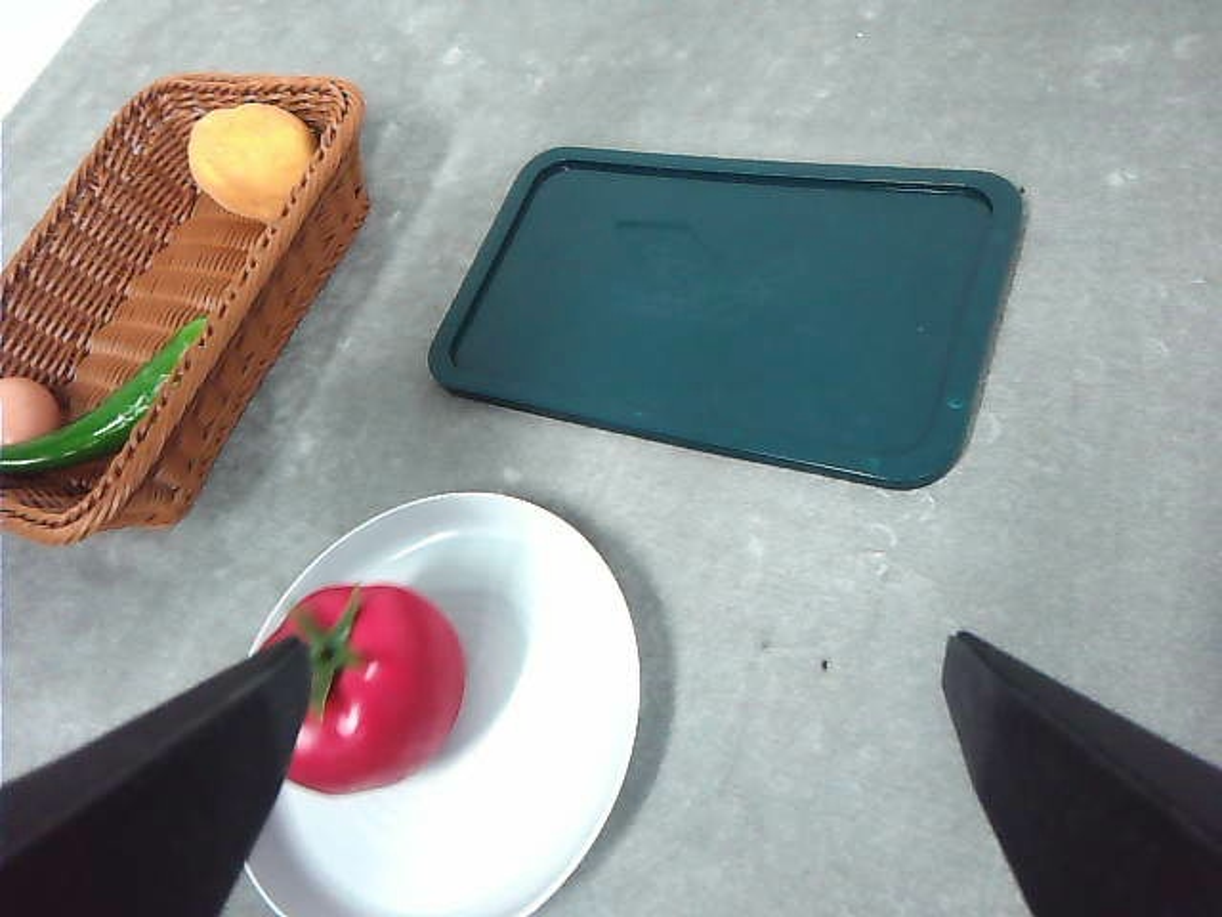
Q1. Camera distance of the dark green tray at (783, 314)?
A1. 15.7 inches

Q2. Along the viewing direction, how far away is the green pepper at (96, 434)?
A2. 17.7 inches

